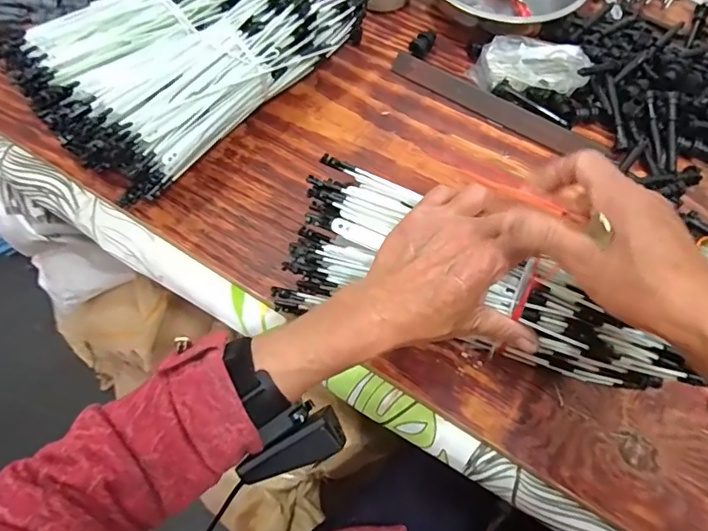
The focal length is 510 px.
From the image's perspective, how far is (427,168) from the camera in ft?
1.804

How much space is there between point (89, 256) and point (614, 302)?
0.847 meters

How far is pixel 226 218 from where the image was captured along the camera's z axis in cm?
52.5

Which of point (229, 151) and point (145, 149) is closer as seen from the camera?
point (145, 149)

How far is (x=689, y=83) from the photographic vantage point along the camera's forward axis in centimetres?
57.2

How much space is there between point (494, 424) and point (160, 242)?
1.195ft

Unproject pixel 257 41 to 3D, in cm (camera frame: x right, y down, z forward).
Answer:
(-9.6, -22.8, 50.4)

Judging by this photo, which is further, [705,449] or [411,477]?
[411,477]

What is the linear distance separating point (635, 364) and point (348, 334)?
0.687 feet

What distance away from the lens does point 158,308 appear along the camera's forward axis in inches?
28.70

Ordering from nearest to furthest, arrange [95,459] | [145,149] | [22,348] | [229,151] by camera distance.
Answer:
[95,459], [145,149], [229,151], [22,348]

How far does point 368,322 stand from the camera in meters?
0.336

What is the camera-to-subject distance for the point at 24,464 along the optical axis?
1.036 ft

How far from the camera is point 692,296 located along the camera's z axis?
252 millimetres

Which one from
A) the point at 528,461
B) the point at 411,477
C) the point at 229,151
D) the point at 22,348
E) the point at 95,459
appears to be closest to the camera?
the point at 95,459

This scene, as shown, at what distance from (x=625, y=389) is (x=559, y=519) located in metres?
0.119

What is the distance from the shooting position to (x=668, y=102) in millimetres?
546

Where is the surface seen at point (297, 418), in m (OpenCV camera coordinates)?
(-0.037, 0.100, 0.358)

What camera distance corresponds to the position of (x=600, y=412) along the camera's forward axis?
441 mm

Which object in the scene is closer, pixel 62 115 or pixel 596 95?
pixel 62 115

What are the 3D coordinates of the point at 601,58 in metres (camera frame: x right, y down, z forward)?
(0.309, -0.260, 0.604)

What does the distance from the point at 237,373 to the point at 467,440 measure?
0.720 feet

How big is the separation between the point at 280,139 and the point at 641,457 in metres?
0.455
